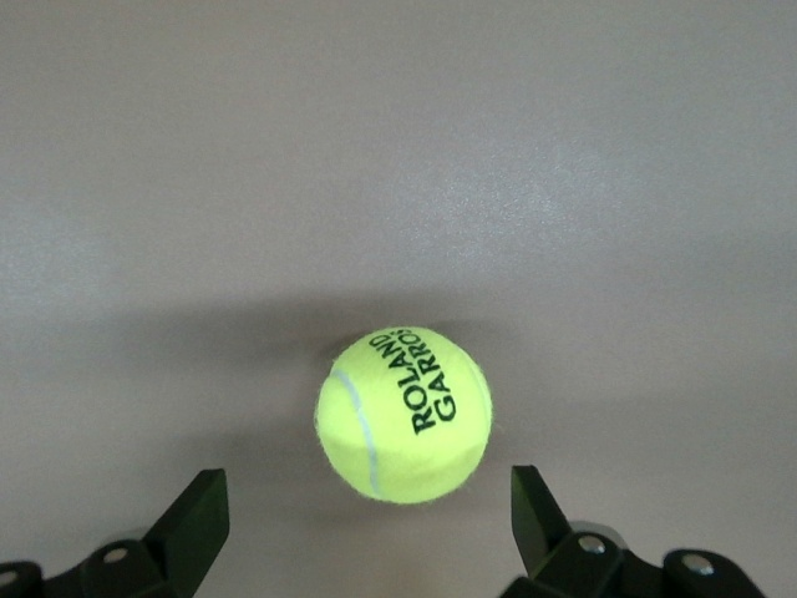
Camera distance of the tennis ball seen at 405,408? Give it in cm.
~16.3 centimetres
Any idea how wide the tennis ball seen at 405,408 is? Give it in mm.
~65 millimetres
